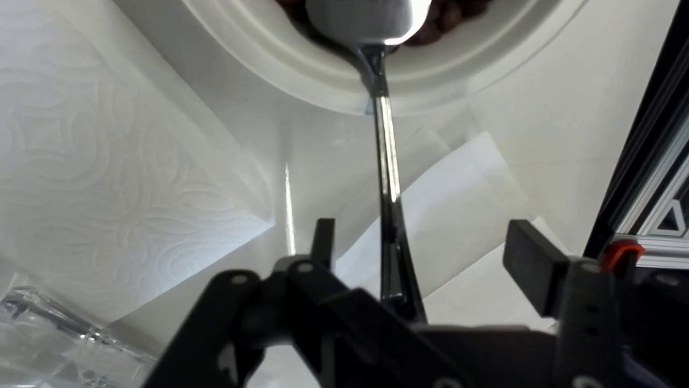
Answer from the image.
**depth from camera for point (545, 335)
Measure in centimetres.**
about 9.5 cm

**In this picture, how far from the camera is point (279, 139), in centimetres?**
about 20.3 cm

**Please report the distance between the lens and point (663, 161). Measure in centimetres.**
about 31.9 cm

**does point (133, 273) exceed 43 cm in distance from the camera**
nope

